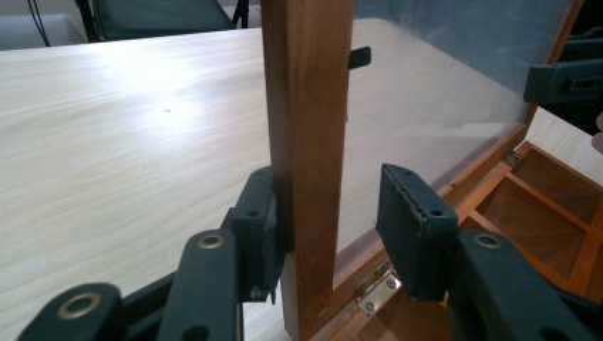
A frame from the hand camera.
the spot at (101, 46) depth	31 cm
the hinge at (377, 289) z distance from camera	13 cm
direct distance the spot at (262, 182)–the spot at (128, 57)	30 cm
